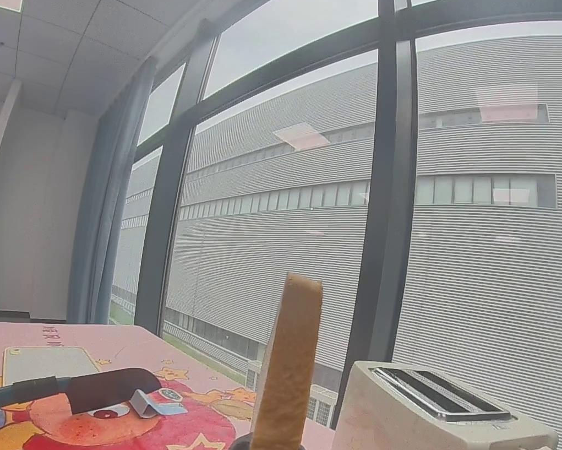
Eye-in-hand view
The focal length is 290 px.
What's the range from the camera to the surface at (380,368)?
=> In camera coordinates, the surface at (380,368) has a depth of 0.30 m.
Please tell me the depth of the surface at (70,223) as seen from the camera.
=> The camera is separated from the surface at (70,223) by 3.10 m.
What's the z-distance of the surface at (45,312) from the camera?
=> From where the picture was taken, the surface at (45,312) is about 2.77 m away.
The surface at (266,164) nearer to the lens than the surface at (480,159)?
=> No.
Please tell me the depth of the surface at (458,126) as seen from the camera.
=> Relative to the camera, the surface at (458,126) sits at a depth of 0.77 m.
